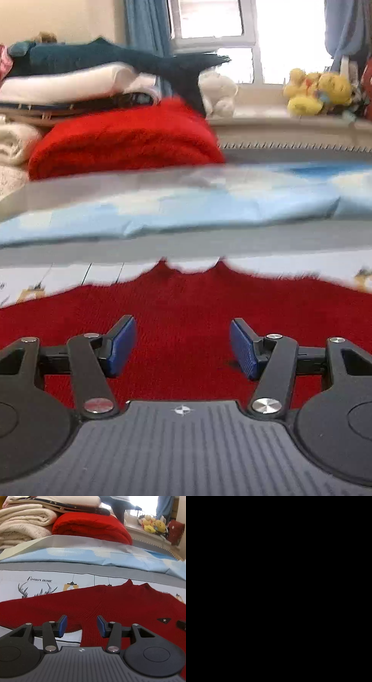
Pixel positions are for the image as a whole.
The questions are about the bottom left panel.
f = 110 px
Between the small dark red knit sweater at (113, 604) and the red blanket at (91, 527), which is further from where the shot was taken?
red blanket
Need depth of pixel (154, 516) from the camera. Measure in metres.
1.360
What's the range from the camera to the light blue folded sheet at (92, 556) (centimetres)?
62.1
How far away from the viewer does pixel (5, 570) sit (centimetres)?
46.5
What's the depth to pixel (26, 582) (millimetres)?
423
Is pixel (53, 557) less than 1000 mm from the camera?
Yep
